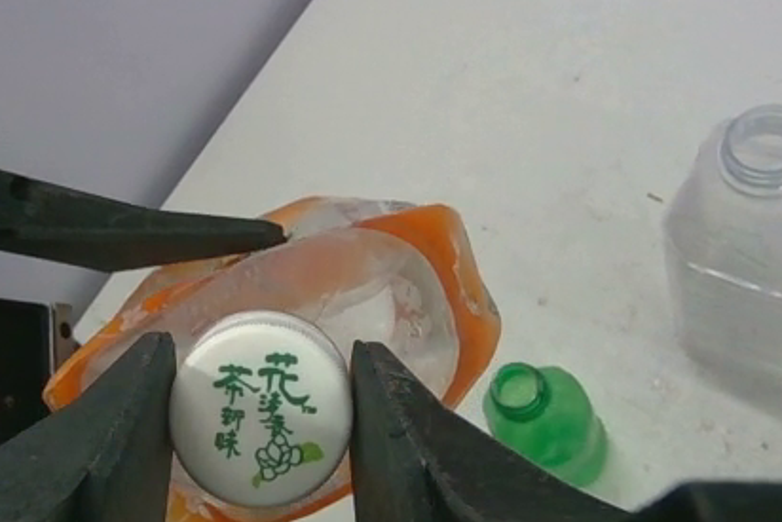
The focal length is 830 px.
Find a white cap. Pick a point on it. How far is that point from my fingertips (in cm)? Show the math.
Where the fingertips would meet: at (260, 352), depth ≈ 14.9 cm
White cap: at (262, 409), depth ≈ 12.4 cm
Ahead = object depth - fingertip depth = 12.4 - 14.9 = -2.5 cm
Right of the fingertips ≈ 0.1 cm
Down from the fingertips ≈ 0.6 cm
Total distance = sqrt(ahead^2 + right^2 + down^2) = sqrt((-2.5)^2 + 0.1^2 + 0.6^2) = 2.6 cm
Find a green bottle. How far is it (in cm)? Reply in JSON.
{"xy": [541, 418], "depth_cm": 43.0}
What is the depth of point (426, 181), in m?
0.682
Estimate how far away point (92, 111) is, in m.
0.707
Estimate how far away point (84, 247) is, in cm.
25.1
